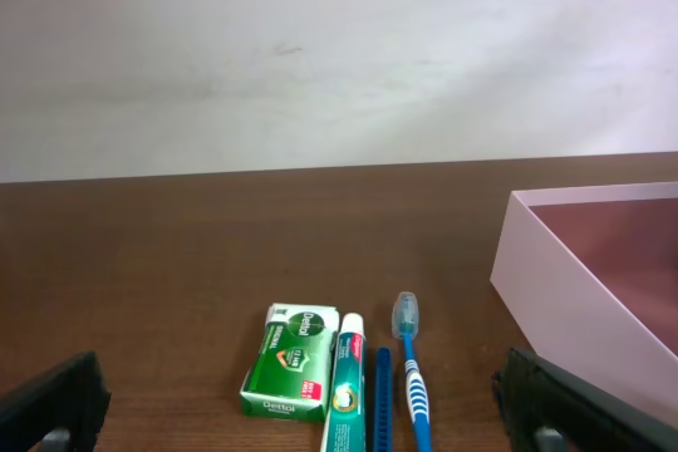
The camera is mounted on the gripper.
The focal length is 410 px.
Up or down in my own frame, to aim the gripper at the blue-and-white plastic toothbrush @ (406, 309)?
down
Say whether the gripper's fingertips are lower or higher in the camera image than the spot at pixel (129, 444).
higher
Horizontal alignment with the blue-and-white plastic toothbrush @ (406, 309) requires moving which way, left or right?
right
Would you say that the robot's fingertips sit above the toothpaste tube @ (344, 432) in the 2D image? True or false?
true
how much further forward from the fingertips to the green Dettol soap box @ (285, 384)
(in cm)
~12.1 centimetres
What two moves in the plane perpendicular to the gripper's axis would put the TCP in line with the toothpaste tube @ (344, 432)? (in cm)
right: 2.5 centimetres and down: 14.9 centimetres
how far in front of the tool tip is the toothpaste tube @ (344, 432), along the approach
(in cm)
~9.6 centimetres
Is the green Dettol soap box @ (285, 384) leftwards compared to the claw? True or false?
true
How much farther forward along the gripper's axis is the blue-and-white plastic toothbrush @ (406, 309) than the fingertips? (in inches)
~7.6 inches
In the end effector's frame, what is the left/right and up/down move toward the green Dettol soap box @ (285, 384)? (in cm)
left: 1.2 centimetres and down: 13.6 centimetres
